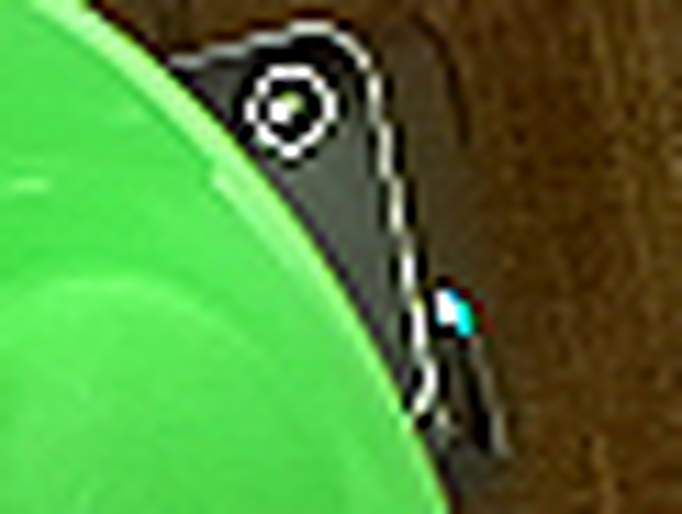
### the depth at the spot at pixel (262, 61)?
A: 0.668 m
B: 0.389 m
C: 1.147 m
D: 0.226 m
A

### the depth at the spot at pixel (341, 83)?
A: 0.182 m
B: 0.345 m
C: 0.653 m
C

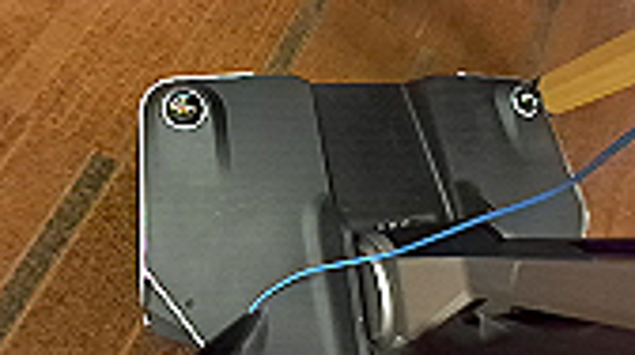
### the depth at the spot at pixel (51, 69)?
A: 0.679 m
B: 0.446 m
A

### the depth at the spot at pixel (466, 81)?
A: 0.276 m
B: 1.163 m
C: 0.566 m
C

